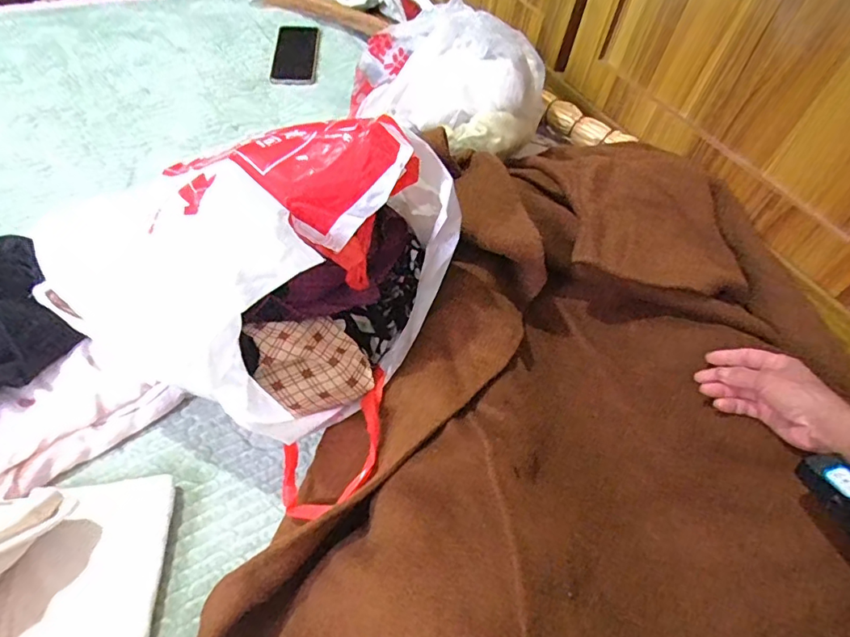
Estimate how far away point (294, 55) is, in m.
0.91
